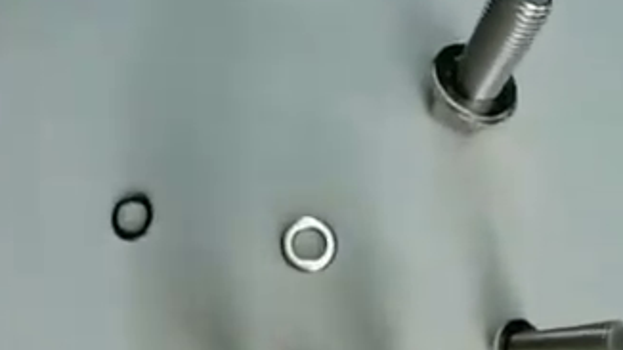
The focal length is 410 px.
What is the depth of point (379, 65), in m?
0.162
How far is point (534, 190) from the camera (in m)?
0.145
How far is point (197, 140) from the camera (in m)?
0.153
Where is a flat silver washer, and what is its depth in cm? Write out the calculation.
Pixel: (291, 257)
Edges: (290, 226), (329, 265)
Span in the image = sqrt((329 - 290)^2 + (265 - 226)^2) = 55 px
Real span: about 1.9 cm
Depth = focal length * real span / span in the image = 410 * 1.9 / 55 = 14.2 cm
